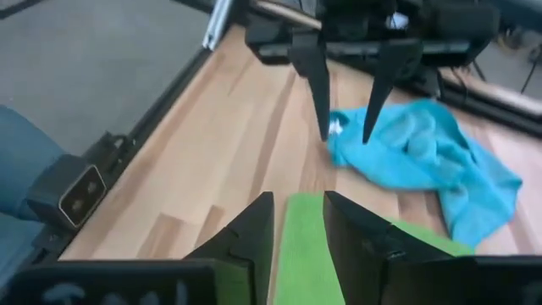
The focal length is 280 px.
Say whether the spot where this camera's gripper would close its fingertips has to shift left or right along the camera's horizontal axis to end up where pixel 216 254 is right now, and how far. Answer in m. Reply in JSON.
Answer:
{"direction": "left", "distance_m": 0.023}

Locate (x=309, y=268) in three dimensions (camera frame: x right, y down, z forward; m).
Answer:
(0.038, 0.115, 0.275)

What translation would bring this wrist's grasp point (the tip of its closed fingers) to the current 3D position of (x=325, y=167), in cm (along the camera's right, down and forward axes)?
(6.2, -0.1, 25.9)

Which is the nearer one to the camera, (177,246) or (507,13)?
(177,246)

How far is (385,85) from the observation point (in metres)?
0.217

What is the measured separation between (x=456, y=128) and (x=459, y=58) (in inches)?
11.93

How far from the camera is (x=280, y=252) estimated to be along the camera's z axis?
279 mm

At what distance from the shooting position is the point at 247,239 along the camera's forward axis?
2.62 inches

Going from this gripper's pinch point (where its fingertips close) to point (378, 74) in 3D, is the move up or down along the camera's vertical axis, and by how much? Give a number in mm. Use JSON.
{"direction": "up", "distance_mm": 81}

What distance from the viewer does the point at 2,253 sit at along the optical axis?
219mm

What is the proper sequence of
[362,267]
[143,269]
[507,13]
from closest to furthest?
[143,269]
[362,267]
[507,13]

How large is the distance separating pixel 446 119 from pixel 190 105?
43.4 cm

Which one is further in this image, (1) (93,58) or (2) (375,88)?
(1) (93,58)

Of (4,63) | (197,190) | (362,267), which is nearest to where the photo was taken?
(362,267)

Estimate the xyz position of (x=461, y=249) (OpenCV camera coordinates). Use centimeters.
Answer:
(23.6, 11.9, 33.9)

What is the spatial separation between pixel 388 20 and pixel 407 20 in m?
0.015

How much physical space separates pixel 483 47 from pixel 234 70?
33.8cm

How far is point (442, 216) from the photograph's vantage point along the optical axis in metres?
0.367

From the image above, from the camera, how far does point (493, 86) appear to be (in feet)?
2.172

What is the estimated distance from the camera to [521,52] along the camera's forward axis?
3759 millimetres

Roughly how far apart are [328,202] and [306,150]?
0.277 meters

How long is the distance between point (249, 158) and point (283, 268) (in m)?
0.138

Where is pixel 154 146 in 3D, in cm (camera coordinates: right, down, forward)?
(-13.7, -0.9, 32.0)

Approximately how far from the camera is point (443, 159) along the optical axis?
0.394m

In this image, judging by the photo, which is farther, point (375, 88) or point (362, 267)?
point (375, 88)

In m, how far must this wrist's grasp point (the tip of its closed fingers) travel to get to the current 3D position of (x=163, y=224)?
0.201

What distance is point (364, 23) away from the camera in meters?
0.210
